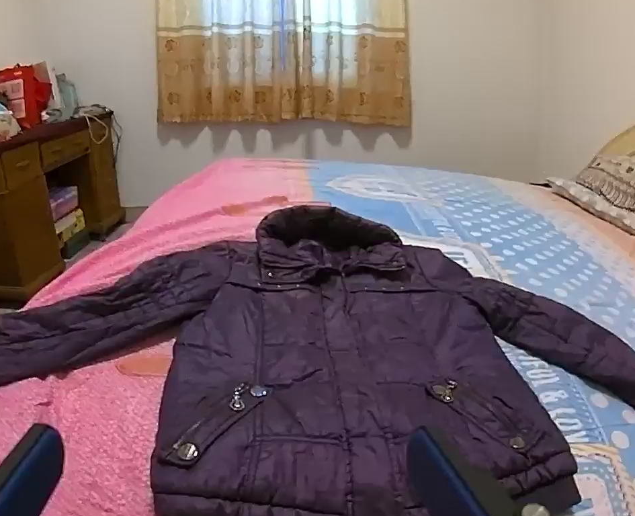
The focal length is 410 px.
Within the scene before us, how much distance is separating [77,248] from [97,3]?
1.570m

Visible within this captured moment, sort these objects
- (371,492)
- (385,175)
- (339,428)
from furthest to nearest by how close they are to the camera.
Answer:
(385,175) → (339,428) → (371,492)

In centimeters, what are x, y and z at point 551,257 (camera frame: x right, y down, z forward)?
(53.3, -1.8, 82.4)

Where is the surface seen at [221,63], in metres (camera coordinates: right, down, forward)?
(-0.482, -1.104, 2.083)

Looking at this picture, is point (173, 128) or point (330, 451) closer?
point (330, 451)

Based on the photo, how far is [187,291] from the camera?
49.8 centimetres

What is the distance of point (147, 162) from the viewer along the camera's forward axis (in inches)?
92.23

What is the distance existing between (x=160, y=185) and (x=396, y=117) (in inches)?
57.98

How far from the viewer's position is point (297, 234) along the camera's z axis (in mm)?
652

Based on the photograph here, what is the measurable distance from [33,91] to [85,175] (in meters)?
0.600

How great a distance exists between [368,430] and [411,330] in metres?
0.179

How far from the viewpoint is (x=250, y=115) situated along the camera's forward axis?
86.71 inches

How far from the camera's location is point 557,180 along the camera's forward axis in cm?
147.8

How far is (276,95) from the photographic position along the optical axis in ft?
7.069

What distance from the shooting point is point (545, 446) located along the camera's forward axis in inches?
12.13

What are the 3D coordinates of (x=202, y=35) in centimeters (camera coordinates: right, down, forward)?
(-57.3, -127.7, 201.7)

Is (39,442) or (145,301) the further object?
(145,301)

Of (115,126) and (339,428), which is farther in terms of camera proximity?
(115,126)

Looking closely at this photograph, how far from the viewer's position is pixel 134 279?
469 millimetres

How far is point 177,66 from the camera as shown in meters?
2.076

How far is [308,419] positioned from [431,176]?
1297mm

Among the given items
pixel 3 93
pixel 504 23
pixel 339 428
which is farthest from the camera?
pixel 504 23

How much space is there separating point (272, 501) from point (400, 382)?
18.2 cm
